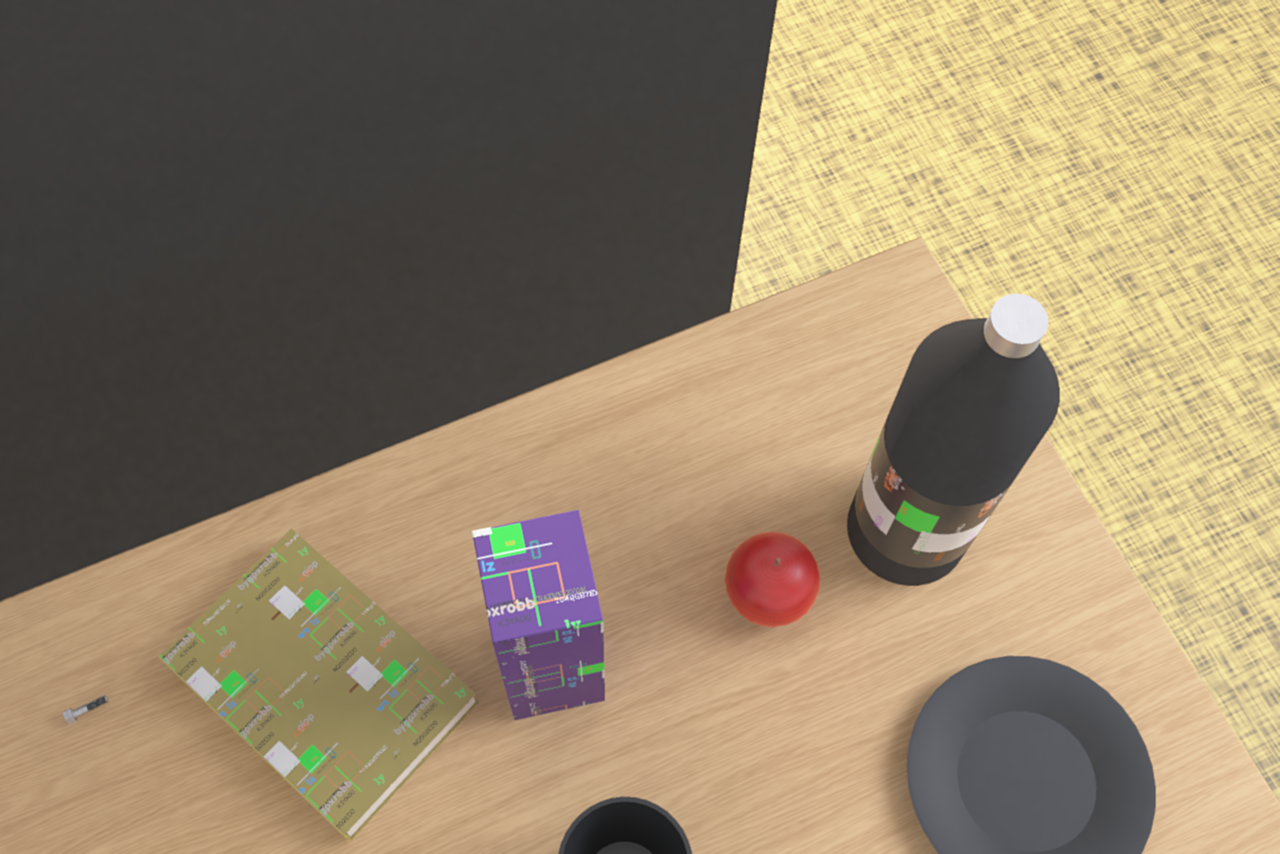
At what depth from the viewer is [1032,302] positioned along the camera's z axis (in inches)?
29.10

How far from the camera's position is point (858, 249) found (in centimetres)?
191.3

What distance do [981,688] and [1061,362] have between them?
3.221 feet

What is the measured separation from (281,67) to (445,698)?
0.484 meters

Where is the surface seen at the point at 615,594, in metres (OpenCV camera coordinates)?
(-0.017, 0.119, 0.992)

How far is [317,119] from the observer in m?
1.113

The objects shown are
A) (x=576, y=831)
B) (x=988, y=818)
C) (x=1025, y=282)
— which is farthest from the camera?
(x=1025, y=282)

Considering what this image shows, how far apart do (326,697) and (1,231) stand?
452 millimetres

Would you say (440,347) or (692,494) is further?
(440,347)

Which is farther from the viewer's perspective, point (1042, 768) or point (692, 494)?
point (692, 494)

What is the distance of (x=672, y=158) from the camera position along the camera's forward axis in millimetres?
1385

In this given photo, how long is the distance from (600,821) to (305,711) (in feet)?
0.701

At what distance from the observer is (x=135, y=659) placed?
967 millimetres

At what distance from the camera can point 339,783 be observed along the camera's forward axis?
0.909m

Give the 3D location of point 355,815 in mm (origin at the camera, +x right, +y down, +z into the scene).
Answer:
(-183, 250, 901)

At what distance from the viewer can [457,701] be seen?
93.3 centimetres

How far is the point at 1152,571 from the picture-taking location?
1.725 metres
